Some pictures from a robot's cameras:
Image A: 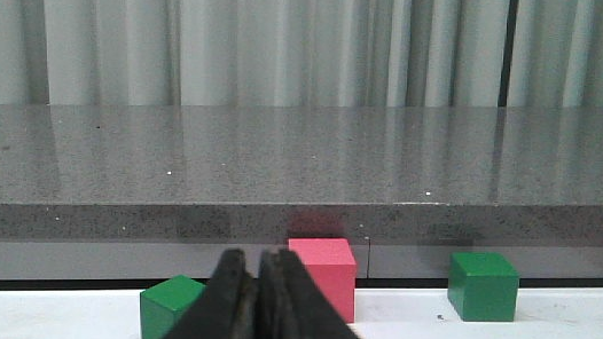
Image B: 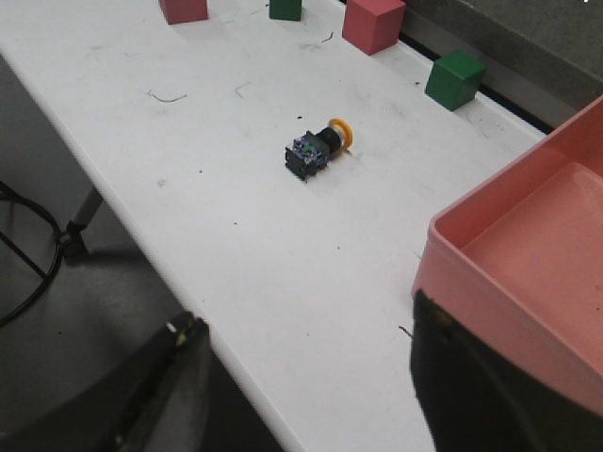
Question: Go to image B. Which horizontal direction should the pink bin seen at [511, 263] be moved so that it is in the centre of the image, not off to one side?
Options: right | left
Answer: left

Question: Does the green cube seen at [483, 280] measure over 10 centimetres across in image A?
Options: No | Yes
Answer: No

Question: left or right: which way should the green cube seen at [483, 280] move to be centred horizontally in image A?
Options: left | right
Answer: left

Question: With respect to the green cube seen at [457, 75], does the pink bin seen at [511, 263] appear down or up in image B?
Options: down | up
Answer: down

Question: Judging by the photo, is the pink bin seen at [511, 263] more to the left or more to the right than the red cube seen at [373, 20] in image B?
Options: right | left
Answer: right

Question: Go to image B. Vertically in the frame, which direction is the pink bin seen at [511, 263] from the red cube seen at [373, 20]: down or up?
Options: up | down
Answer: down

